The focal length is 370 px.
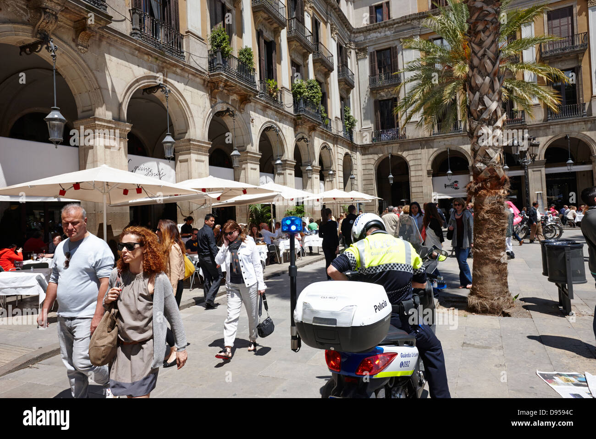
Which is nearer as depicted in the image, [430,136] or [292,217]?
[292,217]

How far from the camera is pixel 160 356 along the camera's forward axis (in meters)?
2.54

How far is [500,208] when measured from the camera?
592 centimetres

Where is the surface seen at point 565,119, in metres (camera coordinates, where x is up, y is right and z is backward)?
(6.42, 17.18, -23.55)

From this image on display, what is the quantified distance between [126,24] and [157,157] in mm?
7907

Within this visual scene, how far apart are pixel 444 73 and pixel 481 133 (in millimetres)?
8792

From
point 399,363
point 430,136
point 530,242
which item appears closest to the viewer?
point 399,363

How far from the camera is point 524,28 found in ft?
80.8

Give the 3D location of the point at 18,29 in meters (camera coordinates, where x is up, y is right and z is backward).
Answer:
(4.20, -6.20, -8.13)

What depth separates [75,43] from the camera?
923cm

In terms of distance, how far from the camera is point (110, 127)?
9875 mm

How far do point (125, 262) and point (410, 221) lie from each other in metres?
3.79

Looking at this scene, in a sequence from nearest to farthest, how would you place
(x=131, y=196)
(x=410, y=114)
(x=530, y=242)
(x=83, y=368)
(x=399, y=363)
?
(x=399, y=363), (x=83, y=368), (x=131, y=196), (x=410, y=114), (x=530, y=242)

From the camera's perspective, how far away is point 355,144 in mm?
28469

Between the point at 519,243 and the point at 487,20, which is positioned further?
the point at 519,243

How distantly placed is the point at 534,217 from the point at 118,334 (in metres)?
17.1

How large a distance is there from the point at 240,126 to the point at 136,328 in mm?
14029

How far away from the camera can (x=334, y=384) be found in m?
2.54

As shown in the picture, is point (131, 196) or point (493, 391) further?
point (131, 196)

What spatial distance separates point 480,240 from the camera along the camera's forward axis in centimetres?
607

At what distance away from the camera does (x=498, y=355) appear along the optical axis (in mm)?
4215

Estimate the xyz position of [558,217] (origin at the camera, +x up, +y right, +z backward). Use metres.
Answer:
(0.08, 13.52, -19.08)

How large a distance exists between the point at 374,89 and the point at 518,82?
17409mm
